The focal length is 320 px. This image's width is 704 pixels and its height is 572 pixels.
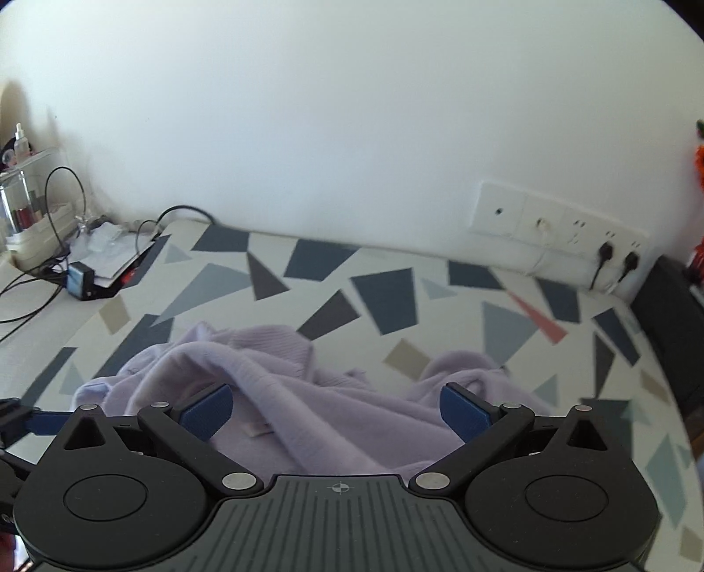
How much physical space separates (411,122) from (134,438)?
50.9 cm

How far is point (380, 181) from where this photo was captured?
19.90 inches

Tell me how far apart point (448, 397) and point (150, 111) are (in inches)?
24.78

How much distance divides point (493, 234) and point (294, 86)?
0.414 m

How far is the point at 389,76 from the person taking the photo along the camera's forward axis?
1.287 ft

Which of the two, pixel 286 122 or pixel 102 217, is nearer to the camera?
pixel 286 122

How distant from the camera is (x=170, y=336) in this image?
14.18 inches

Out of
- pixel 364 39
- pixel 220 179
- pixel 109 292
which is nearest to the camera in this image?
pixel 364 39

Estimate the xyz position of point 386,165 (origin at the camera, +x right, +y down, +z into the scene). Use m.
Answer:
(0.077, -0.225, 0.487)

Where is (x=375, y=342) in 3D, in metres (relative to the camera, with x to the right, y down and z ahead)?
(0.045, 0.044, 0.399)

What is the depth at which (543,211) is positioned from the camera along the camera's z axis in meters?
0.477

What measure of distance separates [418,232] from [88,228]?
0.681m

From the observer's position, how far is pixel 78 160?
0.520m

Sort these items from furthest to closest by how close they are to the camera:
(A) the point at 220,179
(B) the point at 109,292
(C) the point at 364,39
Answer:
(A) the point at 220,179, (B) the point at 109,292, (C) the point at 364,39

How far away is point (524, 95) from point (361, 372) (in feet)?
1.539

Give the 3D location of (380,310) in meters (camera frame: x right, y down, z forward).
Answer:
(0.057, 0.005, 0.444)

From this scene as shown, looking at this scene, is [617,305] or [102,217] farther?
[102,217]

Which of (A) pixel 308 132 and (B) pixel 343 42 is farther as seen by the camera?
(A) pixel 308 132

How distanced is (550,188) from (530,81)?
18.8 cm

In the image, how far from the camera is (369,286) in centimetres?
47.9

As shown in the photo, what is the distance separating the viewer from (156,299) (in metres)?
0.410

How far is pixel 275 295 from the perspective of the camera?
1.451ft

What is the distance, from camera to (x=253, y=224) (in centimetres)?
58.0
